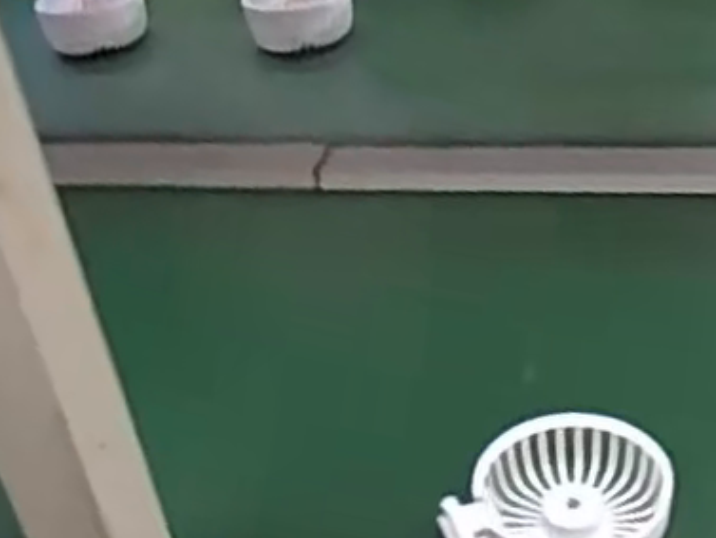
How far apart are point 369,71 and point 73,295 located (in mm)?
626

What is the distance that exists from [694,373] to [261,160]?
1.099 ft

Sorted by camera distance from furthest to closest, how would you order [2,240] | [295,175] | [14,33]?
[14,33] > [295,175] > [2,240]

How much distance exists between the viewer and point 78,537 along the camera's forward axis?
0.512m

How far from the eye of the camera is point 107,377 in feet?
1.642

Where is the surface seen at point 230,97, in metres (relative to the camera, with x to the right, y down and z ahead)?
(-0.104, -0.141, 1.046)

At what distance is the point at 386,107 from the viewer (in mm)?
1068

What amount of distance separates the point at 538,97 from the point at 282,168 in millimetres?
319

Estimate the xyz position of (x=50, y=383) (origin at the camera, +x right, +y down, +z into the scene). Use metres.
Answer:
(-0.114, 0.043, 0.466)

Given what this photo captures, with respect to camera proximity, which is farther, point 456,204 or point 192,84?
point 192,84

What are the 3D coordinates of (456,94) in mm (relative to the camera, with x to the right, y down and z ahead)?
(86, -151, 1074)

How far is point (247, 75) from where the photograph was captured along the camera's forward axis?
3.470 ft

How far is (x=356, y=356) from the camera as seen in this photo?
884mm

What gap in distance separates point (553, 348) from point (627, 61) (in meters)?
0.323

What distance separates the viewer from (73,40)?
107.0cm

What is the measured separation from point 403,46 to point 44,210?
2.137ft

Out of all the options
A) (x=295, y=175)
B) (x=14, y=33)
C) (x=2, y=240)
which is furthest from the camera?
(x=14, y=33)

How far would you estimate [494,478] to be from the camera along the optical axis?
571mm

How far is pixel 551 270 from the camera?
2.866 feet

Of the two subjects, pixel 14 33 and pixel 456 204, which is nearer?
pixel 456 204

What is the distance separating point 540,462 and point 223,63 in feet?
1.949

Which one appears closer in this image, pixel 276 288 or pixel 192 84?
pixel 276 288

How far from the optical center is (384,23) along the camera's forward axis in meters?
1.064
